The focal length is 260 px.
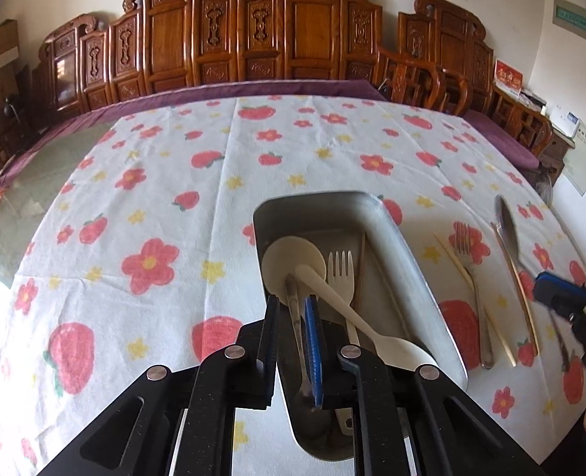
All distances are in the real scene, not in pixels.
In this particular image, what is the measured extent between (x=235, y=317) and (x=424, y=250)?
0.215 meters

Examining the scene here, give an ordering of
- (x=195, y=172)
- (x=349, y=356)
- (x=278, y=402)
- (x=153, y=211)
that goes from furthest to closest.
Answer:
(x=195, y=172), (x=153, y=211), (x=278, y=402), (x=349, y=356)

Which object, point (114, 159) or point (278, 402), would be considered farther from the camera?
point (114, 159)

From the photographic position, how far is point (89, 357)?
0.537 feet

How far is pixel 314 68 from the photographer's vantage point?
3.365 ft

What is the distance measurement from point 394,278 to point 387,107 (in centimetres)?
53.3

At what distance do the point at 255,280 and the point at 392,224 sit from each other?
135mm

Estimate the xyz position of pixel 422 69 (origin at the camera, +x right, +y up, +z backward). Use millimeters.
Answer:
(459, 597, -672)

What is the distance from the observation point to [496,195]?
1.159 feet

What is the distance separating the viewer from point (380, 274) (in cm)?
24.1

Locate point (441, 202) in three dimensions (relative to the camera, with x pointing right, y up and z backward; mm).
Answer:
(215, 51, -322)

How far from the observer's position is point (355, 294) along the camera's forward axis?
8.94 inches

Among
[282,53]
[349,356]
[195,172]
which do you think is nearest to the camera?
[349,356]

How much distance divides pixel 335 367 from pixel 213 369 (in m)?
0.039

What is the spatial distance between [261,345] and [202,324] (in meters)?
0.140

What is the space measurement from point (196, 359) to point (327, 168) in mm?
294

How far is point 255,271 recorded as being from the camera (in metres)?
0.240

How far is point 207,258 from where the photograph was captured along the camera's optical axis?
0.248 metres

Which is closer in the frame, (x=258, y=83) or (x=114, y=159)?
(x=114, y=159)

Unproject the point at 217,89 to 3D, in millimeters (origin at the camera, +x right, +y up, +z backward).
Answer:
(-327, 643, -934)

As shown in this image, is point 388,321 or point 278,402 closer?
point 278,402

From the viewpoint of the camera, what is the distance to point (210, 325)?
0.662ft

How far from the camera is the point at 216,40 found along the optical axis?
0.894 m
